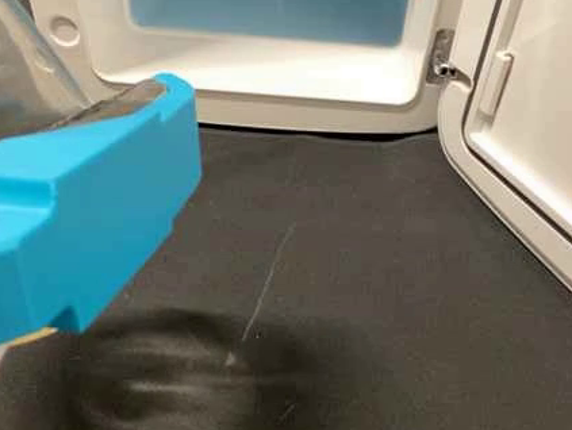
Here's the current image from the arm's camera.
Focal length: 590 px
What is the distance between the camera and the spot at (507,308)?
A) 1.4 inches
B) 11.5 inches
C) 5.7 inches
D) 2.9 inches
B)
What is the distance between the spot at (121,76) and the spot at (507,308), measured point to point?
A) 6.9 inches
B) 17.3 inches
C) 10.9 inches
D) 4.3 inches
C)
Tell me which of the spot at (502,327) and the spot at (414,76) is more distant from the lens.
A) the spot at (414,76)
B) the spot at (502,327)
A)
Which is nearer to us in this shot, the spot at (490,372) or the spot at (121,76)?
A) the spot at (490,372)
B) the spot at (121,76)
A)
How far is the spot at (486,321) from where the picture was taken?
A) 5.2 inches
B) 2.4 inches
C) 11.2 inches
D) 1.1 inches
C)
